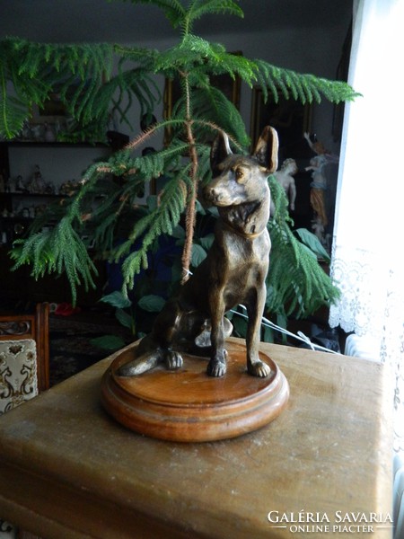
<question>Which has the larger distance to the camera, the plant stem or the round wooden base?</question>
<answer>The plant stem.</answer>
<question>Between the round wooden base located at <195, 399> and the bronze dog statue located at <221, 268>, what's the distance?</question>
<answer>Approximately 170 millimetres.</answer>
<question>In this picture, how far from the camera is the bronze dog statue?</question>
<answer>Approximately 735 millimetres.</answer>
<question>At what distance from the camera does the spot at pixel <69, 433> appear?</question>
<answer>Approximately 695 millimetres.</answer>
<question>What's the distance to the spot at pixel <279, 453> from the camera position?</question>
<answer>Approximately 661 millimetres.</answer>
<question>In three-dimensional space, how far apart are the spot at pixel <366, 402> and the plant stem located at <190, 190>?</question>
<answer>Approximately 399 millimetres.</answer>
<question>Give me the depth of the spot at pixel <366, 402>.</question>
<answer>Approximately 775 millimetres.</answer>
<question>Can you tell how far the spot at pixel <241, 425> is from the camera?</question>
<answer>Approximately 685 millimetres.</answer>
